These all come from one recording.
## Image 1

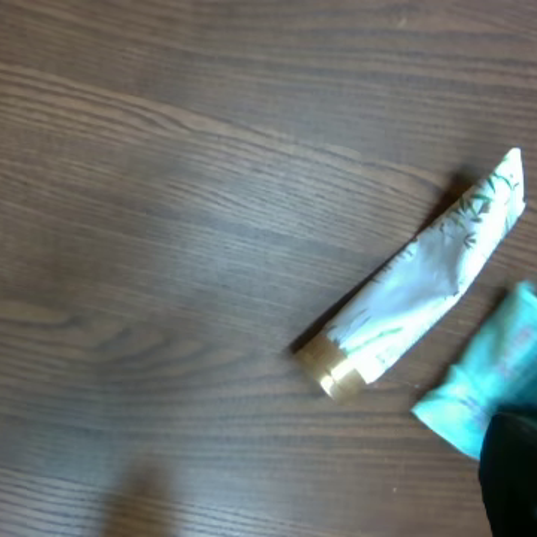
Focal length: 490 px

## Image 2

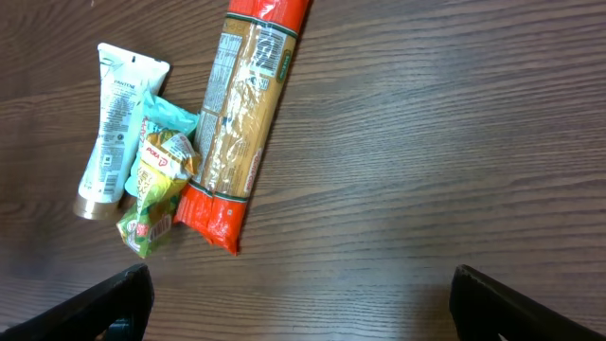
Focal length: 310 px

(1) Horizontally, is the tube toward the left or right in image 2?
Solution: Left
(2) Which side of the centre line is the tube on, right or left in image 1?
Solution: Right
